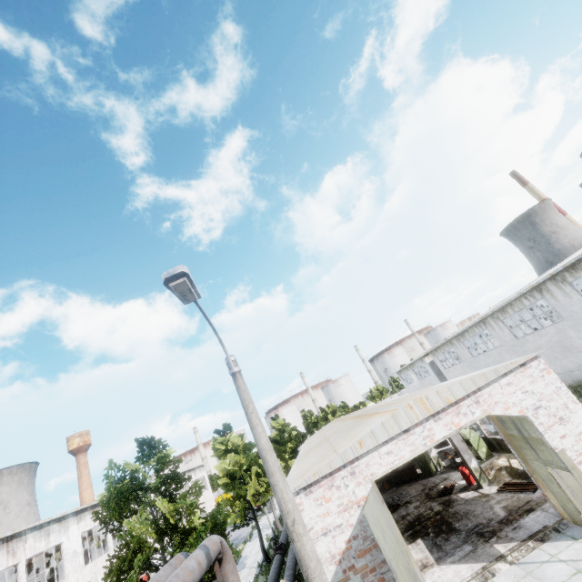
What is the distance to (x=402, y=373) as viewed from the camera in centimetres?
5741

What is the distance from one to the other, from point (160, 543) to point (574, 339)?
28.4 meters

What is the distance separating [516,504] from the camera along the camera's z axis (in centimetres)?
1277

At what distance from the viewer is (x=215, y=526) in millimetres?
11414

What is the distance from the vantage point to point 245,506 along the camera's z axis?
21.8 m

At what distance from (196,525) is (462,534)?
1131 cm

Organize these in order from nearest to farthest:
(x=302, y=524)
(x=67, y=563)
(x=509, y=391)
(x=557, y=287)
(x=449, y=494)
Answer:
(x=302, y=524) < (x=509, y=391) < (x=449, y=494) < (x=557, y=287) < (x=67, y=563)

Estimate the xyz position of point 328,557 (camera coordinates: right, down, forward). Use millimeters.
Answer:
(1364, 9645, 10516)

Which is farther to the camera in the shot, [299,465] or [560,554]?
[299,465]

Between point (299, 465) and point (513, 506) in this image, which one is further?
point (299, 465)

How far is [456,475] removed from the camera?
18828 millimetres

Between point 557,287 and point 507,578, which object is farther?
point 557,287

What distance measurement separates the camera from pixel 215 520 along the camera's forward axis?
11516mm

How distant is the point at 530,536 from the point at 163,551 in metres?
12.9

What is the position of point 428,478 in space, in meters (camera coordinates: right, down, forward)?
(9.80, 13.36, 20.70)

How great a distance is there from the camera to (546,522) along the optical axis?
10.8 meters

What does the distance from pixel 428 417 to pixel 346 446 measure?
3664 mm

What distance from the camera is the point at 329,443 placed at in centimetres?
1823

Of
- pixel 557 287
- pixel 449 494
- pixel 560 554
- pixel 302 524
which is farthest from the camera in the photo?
pixel 557 287

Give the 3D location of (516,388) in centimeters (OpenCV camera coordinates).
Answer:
(961, 416, 1238)

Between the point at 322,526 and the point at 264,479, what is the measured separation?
12315mm

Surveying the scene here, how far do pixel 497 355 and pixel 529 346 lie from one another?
15.1 feet

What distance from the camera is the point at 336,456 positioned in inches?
457
